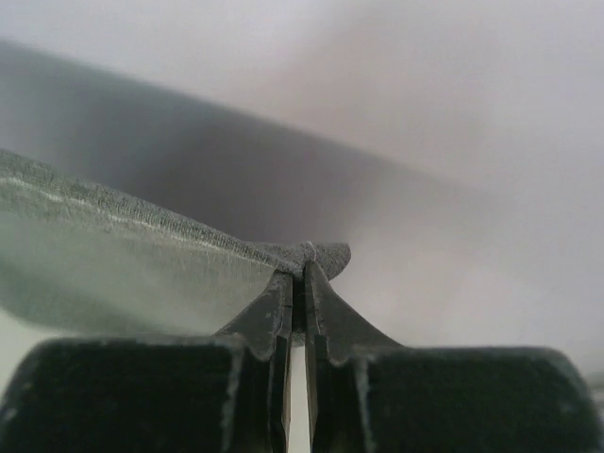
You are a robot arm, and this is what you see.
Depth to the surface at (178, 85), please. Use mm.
303 mm
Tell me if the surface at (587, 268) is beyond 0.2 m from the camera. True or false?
true
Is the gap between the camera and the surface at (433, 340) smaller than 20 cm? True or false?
false
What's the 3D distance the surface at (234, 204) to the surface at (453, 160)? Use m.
0.230 m
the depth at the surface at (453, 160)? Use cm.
27.2 cm
